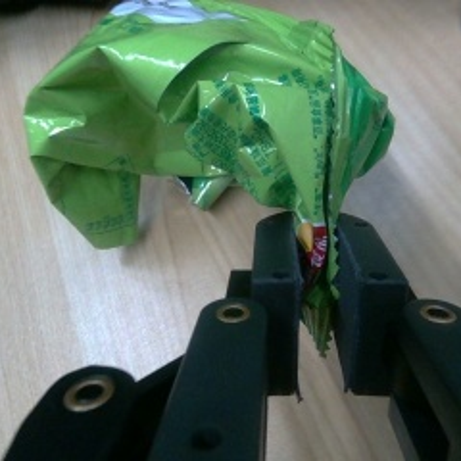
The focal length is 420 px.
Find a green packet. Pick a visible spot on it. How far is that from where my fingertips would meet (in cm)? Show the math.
Where the fingertips would meet: at (301, 254), depth ~ 11.2 cm
Green packet: at (208, 91), depth ~ 8.8 cm
Ahead = object depth - fingertip depth = 8.8 - 11.2 = -2.4 cm
Right of the fingertips ~ -2.2 cm
Down from the fingertips ~ -3.6 cm
Distance = sqrt(ahead**2 + right**2 + down**2) = sqrt((-2.4)**2 + (-2.2)**2 + (-3.6)**2) = 4.9 cm
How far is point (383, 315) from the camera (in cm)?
7.6
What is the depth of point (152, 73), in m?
0.09
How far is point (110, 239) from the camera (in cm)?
14.0
